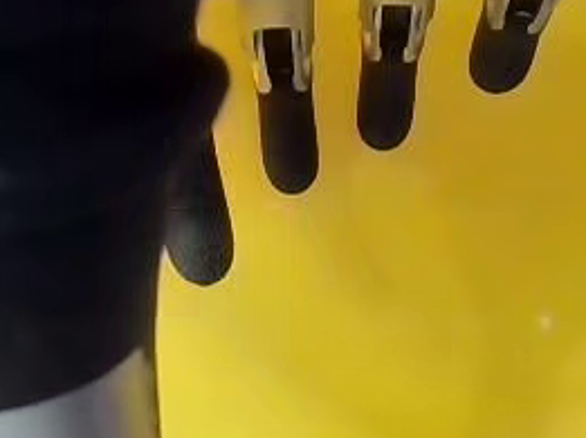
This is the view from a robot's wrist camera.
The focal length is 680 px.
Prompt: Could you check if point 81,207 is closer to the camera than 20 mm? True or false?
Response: false

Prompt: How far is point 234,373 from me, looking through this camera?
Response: 200 mm or so.

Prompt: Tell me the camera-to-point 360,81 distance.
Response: Depth: 163 mm.

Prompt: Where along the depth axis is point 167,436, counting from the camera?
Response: I'd say 195 mm.

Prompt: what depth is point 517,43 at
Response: I'd estimate 140 mm.

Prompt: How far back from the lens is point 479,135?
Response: It's roughly 196 mm from the lens.

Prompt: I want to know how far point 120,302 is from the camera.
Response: About 60 mm from the camera.

